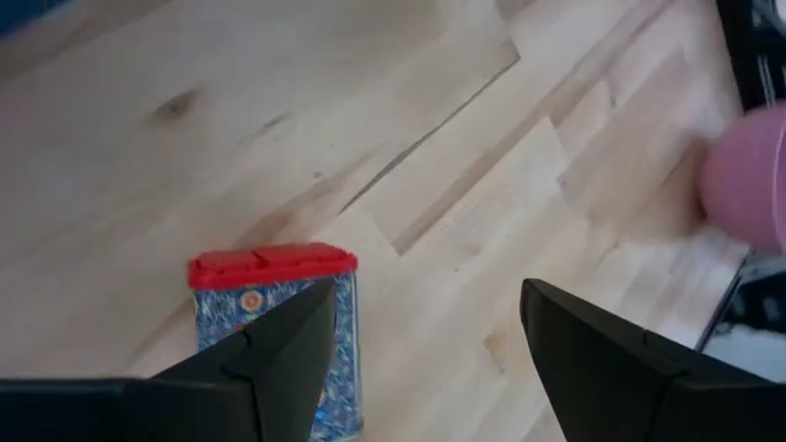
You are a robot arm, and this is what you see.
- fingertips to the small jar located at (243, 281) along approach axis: 3.3 cm
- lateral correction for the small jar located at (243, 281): left
